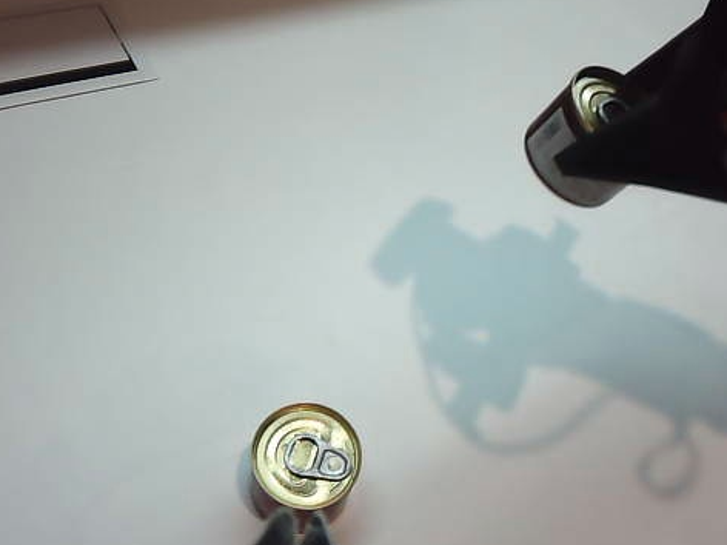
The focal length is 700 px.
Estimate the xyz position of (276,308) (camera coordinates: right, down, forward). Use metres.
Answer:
(-0.054, 0.023, 0.436)

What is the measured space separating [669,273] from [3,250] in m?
0.449

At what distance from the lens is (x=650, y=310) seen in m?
0.485

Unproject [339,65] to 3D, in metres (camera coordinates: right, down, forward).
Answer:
(-0.020, -0.178, 0.598)

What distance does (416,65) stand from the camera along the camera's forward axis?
616 mm

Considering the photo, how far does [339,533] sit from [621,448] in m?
0.176

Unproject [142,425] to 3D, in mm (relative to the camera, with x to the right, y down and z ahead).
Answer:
(-118, 82, 377)

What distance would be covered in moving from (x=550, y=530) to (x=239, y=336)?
0.205 metres

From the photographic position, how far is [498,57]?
644 mm

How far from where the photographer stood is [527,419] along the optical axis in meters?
0.417

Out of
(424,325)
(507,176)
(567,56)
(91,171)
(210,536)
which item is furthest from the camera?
(567,56)

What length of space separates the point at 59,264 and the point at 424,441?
0.244 m

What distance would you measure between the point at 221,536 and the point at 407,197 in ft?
0.881

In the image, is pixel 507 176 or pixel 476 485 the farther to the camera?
pixel 507 176

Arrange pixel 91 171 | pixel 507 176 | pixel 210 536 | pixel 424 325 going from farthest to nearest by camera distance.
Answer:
pixel 507 176, pixel 91 171, pixel 424 325, pixel 210 536

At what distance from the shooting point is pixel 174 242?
1.489 ft

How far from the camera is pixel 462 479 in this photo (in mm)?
387

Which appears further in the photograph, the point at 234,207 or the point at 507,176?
the point at 507,176

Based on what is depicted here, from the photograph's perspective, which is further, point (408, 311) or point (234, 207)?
point (234, 207)

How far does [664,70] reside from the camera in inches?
12.09

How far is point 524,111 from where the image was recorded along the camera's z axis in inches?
23.64

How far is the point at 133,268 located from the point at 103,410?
0.096 m

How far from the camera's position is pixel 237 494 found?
0.362 metres
